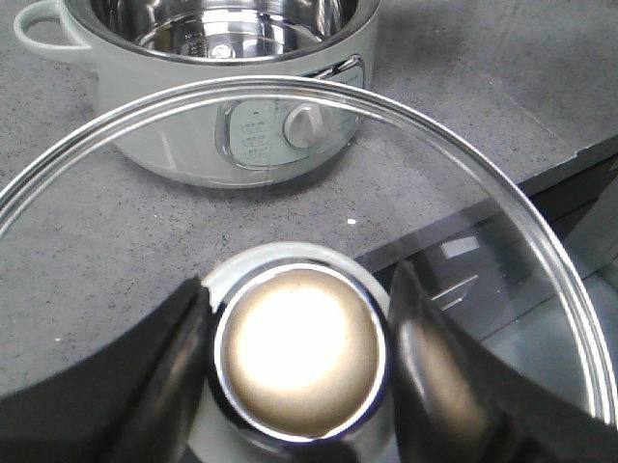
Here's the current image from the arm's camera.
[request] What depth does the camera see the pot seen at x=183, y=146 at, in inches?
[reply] 14 inches
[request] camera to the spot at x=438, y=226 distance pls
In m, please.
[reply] 0.40 metres
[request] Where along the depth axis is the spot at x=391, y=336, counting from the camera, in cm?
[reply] 11 centimetres
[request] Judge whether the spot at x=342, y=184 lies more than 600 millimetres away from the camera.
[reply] No
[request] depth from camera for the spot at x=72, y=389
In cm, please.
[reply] 7 centimetres
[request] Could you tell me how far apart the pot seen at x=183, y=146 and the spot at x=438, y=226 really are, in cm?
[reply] 22 centimetres
